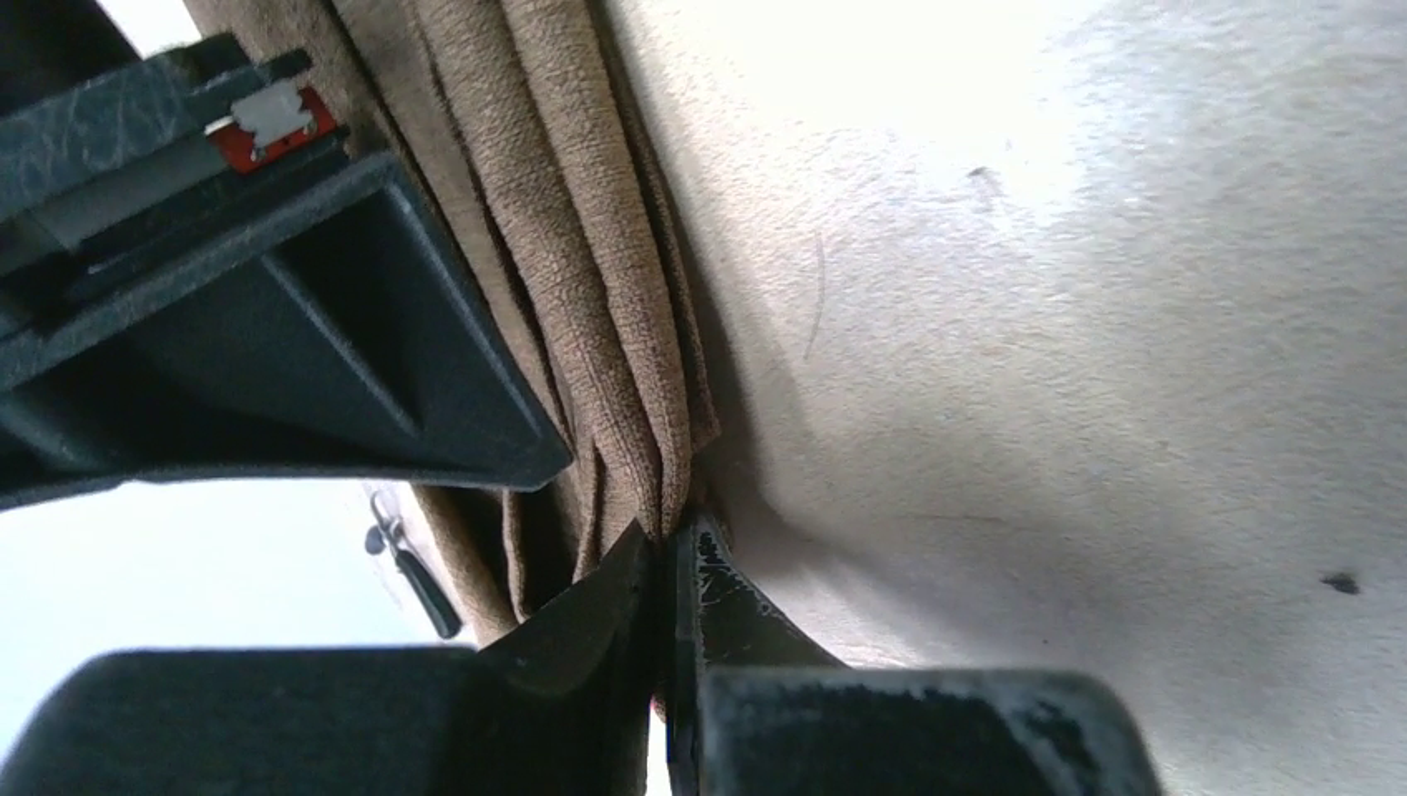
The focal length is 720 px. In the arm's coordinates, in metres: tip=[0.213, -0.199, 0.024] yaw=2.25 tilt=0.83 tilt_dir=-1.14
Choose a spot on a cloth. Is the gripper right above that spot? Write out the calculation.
Cloth: at (477, 83)
Spot straight below the gripper: (722, 494)
Error right in the image ≈ -0.049 m
Error up in the image ≈ 0.078 m
Image right, in the arm's axes = (cos(yaw), sin(yaw)) = (cos(2.25), sin(2.25)) = (-0.628, 0.778)
Image up, in the arm's axes = (-sin(yaw), cos(yaw)) = (-0.778, -0.628)
Move = error right × image right + error up × image up = -0.049 × (-0.628, 0.778) + 0.078 × (-0.778, -0.628) = (-0.030, -0.087) m
Target = tip + move = (0.213, -0.199) + (-0.030, -0.087) = (0.183, -0.286) m
Length of the move = √((-0.030)² + (-0.087)²) = 0.092 m
Lined up (within 0.02 m)? 0.092 ≥ 0.02, so no
